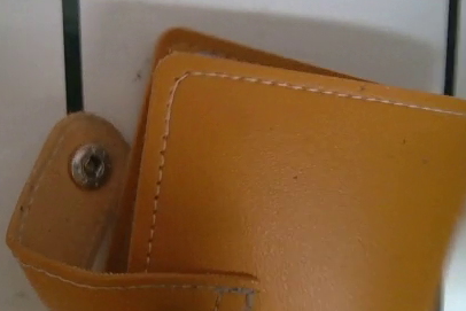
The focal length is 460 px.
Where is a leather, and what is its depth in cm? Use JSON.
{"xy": [284, 205], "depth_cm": 8.9}
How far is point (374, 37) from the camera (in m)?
0.116
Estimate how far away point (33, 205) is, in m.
0.095
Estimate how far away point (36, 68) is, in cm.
9.9
